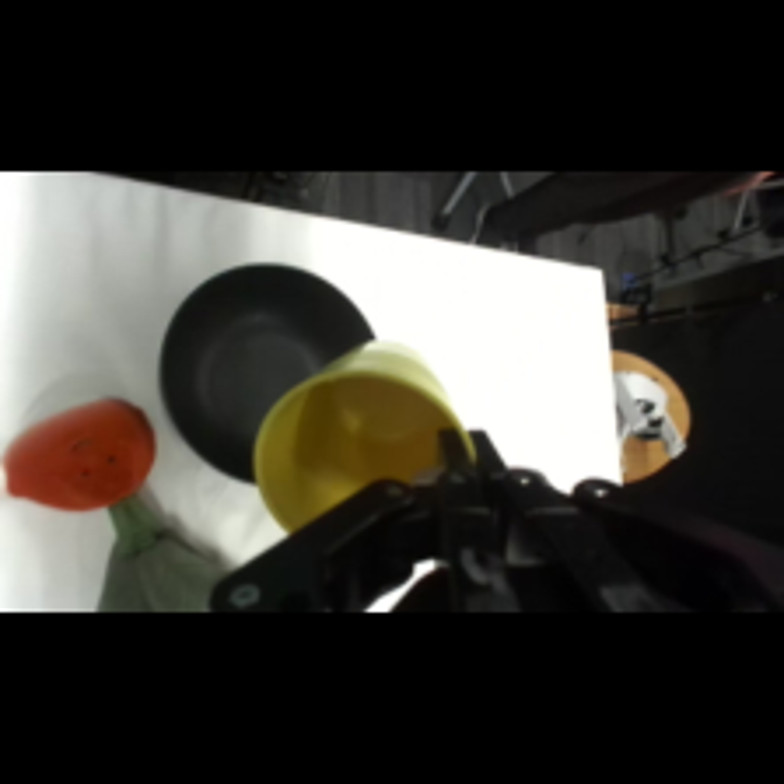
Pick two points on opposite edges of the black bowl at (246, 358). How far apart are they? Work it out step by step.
True span ≈ 15.8 cm
Edge pixels: (183, 431), (313, 275)
Span in the image = sqrt((313 - 183)^2 + (431 - 275)^2) = 203 px
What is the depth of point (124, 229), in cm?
33.7
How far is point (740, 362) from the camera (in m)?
1.27
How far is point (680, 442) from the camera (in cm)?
96.8
